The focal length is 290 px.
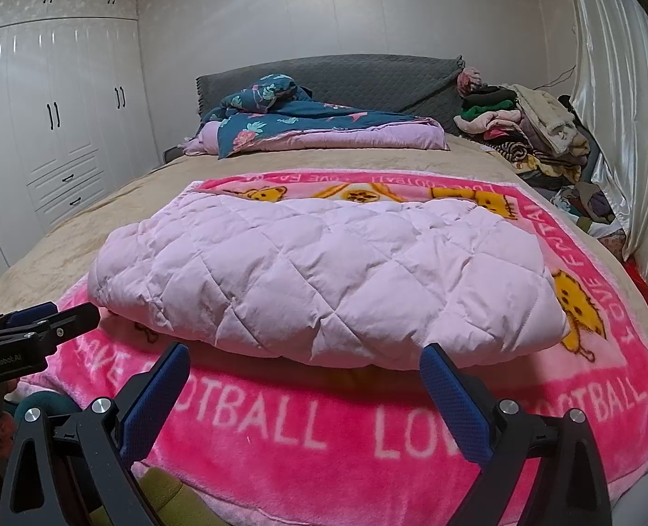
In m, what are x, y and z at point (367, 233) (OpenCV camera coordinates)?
(0.045, -0.030, 0.286)

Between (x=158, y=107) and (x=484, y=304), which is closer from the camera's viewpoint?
(x=484, y=304)

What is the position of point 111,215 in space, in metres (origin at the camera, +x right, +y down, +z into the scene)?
(-0.789, -0.182, 0.837)

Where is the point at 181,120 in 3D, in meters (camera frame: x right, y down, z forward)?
(-1.377, -1.410, 2.295)

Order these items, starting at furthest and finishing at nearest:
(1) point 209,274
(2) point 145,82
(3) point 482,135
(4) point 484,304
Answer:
1. (2) point 145,82
2. (3) point 482,135
3. (1) point 209,274
4. (4) point 484,304

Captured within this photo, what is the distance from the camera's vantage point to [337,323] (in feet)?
0.72

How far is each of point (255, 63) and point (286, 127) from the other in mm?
1231

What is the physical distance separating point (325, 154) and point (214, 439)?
1206mm

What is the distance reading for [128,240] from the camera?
327 millimetres

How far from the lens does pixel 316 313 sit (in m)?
0.23

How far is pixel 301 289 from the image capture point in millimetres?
242

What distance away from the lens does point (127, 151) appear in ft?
6.85

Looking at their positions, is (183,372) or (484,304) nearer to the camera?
(183,372)

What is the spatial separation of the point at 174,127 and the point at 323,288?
2913 mm

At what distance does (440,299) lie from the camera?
8.88 inches

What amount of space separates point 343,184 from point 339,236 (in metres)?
0.51

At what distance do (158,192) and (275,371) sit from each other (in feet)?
3.33

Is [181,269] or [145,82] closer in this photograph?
[181,269]

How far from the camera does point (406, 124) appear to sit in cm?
129.7

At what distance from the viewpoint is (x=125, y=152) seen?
206.1 centimetres

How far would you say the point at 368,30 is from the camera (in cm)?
169.6

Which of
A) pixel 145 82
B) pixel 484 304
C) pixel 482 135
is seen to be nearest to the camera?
pixel 484 304

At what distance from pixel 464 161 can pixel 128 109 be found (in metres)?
2.82
